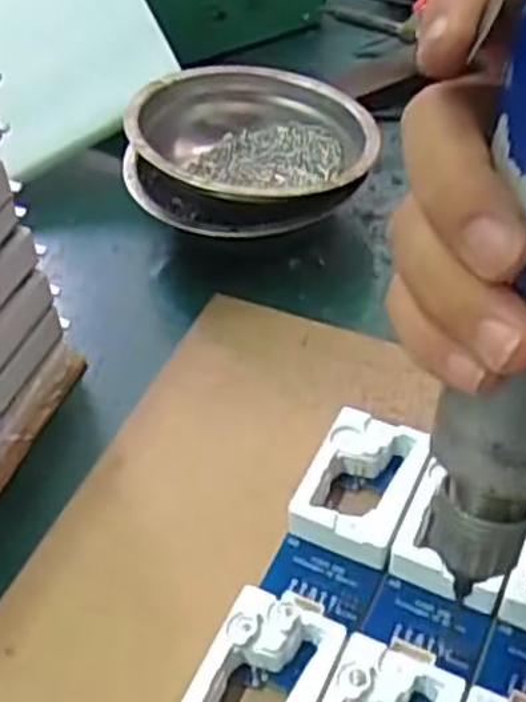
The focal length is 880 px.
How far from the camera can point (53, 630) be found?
32.7 centimetres

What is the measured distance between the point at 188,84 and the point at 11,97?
0.16 metres

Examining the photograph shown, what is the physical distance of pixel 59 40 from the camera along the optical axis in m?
0.54

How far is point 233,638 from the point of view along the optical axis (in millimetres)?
303

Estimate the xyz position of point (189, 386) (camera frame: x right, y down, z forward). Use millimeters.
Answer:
(-34, 17, 407)

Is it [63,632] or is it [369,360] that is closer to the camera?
[63,632]

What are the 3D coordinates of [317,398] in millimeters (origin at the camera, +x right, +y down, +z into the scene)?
(24, 22, 399)

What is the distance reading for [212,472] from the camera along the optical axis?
1.228 ft

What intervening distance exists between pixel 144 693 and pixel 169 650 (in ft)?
0.06

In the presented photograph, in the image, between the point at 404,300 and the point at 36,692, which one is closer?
the point at 404,300

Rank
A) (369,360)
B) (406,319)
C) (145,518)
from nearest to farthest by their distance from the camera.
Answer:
(406,319)
(145,518)
(369,360)

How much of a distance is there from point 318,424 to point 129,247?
0.15 metres

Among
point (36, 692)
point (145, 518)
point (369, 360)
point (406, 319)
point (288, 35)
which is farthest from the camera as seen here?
point (288, 35)

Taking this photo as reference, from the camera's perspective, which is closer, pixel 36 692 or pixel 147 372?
pixel 36 692

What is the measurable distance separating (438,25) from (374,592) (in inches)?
8.32

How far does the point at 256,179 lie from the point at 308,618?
243 millimetres

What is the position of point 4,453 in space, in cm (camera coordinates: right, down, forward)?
(-11.3, 4.5, 37.8)

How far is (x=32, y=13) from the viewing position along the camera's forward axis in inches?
20.86

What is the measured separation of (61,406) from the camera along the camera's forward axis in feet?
1.34

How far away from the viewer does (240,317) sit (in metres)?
0.44

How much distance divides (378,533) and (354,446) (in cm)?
4.4

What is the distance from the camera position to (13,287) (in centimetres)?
37.8

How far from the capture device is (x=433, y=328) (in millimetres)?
209
